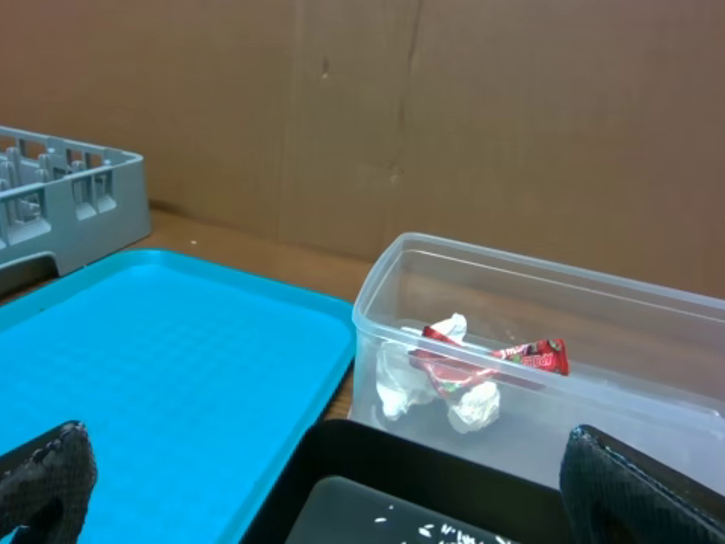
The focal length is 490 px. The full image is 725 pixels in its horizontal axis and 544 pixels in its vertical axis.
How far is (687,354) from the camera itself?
44.0cm

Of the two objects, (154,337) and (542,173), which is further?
(542,173)

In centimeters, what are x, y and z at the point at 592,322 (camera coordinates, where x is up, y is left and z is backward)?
(-4.5, -20.6, -45.6)

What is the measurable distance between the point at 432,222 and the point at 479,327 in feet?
0.594

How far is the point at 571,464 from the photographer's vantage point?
0.095 meters

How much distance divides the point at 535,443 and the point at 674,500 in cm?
25.7

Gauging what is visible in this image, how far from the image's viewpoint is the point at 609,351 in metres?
0.461

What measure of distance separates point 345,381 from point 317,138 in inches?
13.25

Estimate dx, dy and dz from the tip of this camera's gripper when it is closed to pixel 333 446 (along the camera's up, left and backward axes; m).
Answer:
(-0.078, 0.012, -0.221)

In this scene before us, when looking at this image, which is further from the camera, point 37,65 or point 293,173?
point 37,65

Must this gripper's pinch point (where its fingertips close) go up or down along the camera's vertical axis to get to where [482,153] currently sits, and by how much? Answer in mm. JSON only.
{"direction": "up", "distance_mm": 171}

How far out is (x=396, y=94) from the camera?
22.64 inches

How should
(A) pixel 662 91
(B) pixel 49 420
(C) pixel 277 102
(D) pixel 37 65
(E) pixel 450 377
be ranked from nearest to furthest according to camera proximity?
(E) pixel 450 377, (B) pixel 49 420, (A) pixel 662 91, (C) pixel 277 102, (D) pixel 37 65

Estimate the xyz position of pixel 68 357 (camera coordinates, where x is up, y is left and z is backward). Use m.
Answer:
(-0.071, 0.244, -0.387)

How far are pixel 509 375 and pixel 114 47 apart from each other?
68.2 centimetres

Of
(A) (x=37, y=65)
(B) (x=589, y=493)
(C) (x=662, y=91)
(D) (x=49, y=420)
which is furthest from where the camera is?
(A) (x=37, y=65)

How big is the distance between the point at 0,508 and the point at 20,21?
2.894ft

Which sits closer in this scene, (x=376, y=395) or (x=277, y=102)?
(x=376, y=395)

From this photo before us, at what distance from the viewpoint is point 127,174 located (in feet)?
1.897

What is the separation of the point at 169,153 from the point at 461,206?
42.0cm

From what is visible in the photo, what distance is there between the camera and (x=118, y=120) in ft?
2.296

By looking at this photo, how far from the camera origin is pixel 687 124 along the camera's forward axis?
0.509 meters

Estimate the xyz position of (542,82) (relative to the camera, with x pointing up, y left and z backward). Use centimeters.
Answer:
(20.0, -19.0, -53.0)

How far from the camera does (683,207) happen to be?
1.768ft

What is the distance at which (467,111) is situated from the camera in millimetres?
562

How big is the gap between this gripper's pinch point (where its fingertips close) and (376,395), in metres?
0.240

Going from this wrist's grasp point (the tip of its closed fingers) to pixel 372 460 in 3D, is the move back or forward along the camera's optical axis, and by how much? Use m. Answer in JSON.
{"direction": "forward", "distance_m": 0.219}
